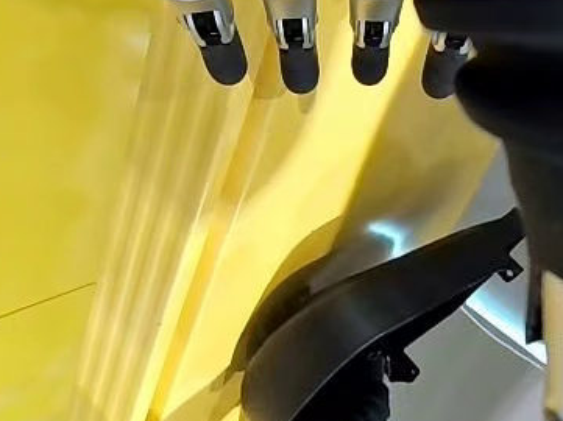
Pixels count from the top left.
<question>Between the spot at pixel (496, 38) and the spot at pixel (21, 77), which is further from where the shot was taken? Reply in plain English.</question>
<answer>That would be the spot at pixel (21, 77).</answer>
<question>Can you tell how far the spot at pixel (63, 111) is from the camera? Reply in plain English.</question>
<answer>About 601 mm.</answer>
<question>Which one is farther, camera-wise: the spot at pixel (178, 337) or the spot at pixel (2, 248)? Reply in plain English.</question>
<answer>It's the spot at pixel (2, 248).</answer>
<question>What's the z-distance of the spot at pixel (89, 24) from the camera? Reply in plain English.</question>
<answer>564 mm from the camera.</answer>
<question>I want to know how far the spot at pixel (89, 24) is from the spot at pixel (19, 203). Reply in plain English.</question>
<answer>They're about 236 mm apart.</answer>
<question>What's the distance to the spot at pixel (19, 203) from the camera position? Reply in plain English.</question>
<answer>Somewhere near 632 mm.</answer>
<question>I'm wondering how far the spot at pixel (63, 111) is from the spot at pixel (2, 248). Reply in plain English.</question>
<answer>About 196 mm, straight-line.</answer>
